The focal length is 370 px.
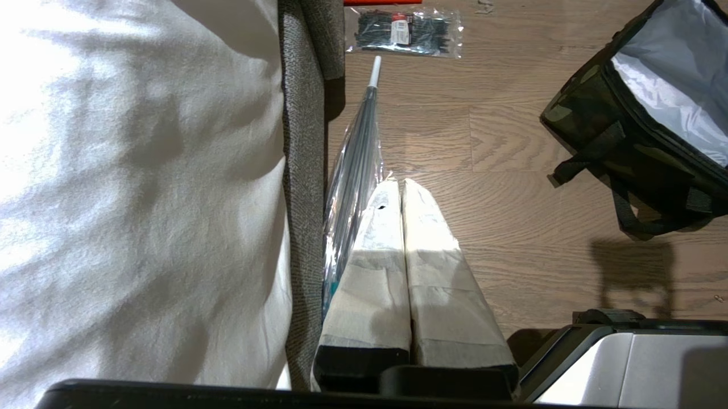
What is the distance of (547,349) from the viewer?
1.491 ft

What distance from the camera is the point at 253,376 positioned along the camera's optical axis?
244 millimetres

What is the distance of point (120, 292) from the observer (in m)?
0.139

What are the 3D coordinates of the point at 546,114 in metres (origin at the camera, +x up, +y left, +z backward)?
(0.161, -0.310, -0.624)

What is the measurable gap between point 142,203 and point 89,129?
35mm

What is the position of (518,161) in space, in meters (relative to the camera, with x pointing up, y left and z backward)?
(0.080, -0.259, -0.618)

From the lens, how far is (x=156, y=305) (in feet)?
0.520

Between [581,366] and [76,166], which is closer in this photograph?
[76,166]

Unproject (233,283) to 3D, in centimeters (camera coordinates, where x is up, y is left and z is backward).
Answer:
(-4.5, 8.0, -22.4)

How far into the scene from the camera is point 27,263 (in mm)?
110

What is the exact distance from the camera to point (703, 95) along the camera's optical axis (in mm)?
559

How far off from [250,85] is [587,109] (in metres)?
0.520

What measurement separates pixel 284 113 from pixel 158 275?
8.11 inches

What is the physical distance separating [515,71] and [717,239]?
424 mm

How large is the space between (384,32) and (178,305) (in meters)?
0.625

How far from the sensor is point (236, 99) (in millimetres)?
231

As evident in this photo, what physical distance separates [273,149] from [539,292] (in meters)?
0.489

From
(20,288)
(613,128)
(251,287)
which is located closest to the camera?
(20,288)

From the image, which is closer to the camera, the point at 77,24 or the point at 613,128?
the point at 77,24

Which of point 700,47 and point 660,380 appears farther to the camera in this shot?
point 700,47

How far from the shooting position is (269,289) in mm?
277

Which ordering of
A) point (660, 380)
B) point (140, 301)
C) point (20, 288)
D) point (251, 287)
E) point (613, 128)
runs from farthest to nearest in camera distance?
point (613, 128) → point (660, 380) → point (251, 287) → point (140, 301) → point (20, 288)

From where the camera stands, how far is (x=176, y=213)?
0.174m
